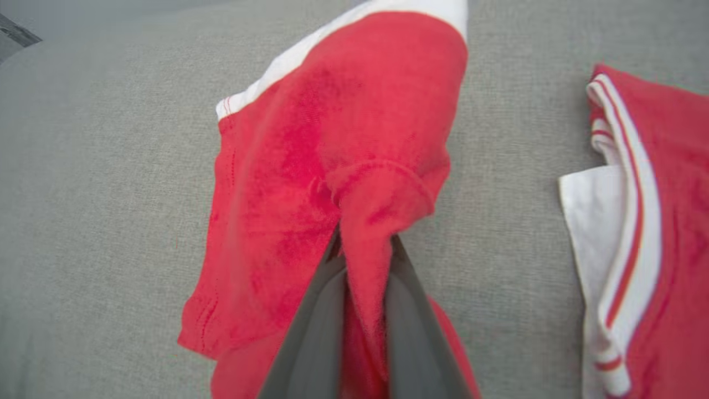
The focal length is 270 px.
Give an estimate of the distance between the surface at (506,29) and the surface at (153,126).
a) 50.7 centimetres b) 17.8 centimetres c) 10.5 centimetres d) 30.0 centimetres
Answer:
d) 30.0 centimetres
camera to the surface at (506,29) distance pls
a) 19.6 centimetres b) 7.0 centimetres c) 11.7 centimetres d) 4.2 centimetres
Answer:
a) 19.6 centimetres
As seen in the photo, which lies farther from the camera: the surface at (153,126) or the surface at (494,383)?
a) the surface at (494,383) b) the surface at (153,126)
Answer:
b) the surface at (153,126)
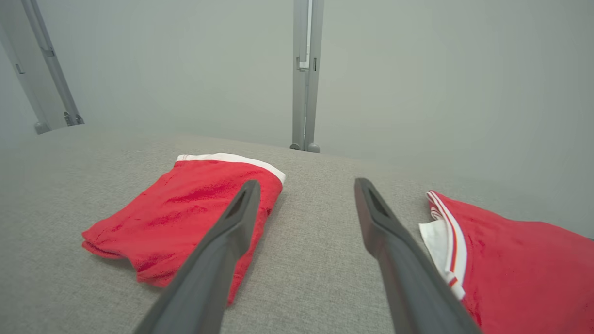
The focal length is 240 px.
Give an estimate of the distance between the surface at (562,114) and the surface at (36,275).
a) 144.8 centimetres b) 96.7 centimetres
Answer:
b) 96.7 centimetres
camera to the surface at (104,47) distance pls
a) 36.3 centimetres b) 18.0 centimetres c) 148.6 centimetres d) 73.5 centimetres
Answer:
d) 73.5 centimetres
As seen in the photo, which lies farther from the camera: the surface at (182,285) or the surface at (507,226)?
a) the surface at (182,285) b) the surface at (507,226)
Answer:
b) the surface at (507,226)
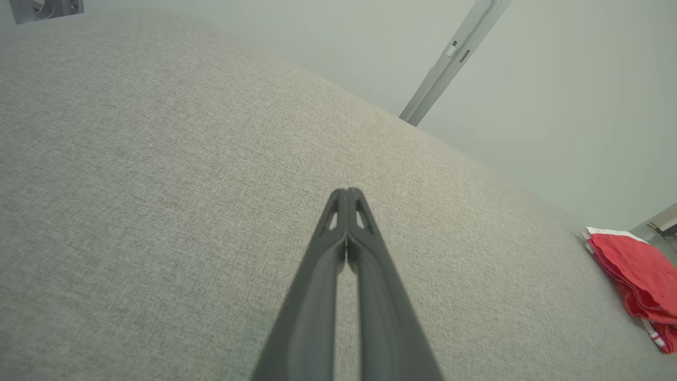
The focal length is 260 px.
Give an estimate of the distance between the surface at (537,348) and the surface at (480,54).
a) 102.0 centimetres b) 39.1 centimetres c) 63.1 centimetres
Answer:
c) 63.1 centimetres
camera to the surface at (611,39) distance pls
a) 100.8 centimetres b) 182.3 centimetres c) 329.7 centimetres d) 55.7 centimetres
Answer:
d) 55.7 centimetres
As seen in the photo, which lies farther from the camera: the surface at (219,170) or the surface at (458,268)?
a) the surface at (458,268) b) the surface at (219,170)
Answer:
a) the surface at (458,268)
